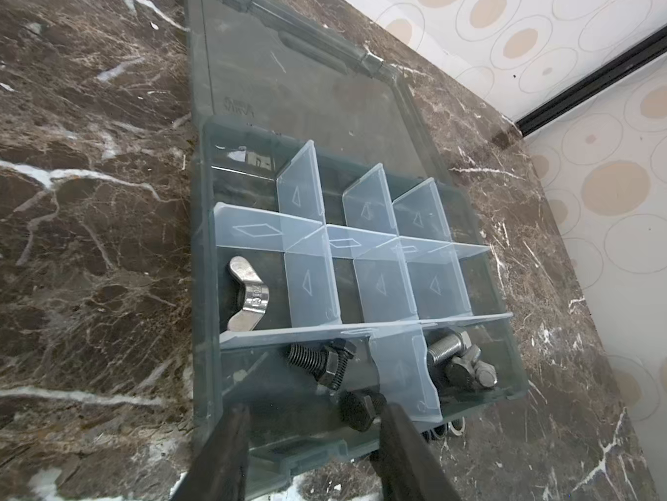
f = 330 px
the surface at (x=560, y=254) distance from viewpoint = 63.5 cm
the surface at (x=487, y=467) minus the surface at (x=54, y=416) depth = 17.5 cm
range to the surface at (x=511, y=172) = 63.8 cm
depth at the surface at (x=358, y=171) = 29.1 cm
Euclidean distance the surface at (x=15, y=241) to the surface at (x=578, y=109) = 95.5 cm
